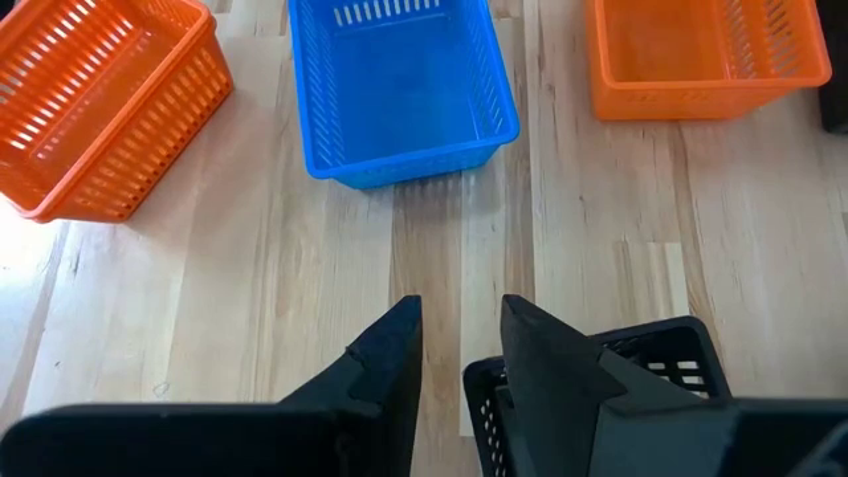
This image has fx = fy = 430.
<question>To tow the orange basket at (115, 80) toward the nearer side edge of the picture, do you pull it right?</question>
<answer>No</answer>
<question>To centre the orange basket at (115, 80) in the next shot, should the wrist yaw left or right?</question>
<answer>Left</answer>
